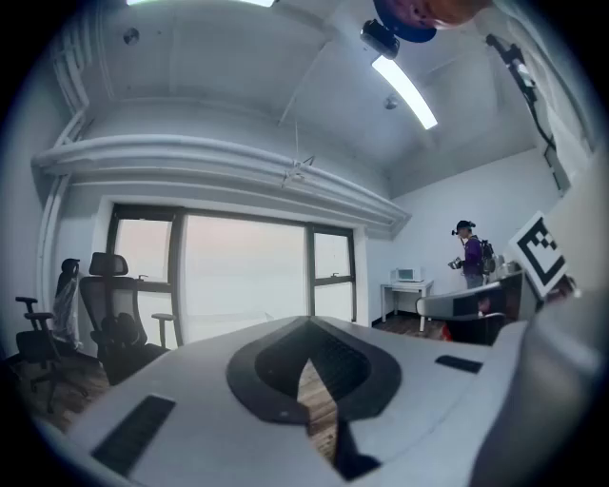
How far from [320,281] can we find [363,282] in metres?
0.79

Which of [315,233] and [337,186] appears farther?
[315,233]

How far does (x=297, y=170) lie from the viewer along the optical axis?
1.25 metres

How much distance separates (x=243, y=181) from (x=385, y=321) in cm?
322.5

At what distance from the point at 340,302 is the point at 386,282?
1048 mm

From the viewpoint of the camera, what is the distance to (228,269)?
158.4cm

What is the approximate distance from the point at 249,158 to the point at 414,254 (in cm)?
311.4

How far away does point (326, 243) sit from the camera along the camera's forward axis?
2330mm

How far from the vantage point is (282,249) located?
1.97 m

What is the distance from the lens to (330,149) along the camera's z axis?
2.13 m

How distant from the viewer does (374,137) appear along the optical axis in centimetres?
208.4

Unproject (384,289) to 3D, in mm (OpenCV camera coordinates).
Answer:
(1485, 877, 2463)

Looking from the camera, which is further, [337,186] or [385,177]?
[385,177]

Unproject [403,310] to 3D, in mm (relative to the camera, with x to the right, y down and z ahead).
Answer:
(2017, 1394, 2486)

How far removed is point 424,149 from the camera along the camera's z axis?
7.000 ft

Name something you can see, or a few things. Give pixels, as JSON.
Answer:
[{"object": "person", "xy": [471, 254]}]

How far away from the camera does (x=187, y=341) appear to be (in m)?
1.17

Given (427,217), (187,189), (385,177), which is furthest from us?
(385,177)
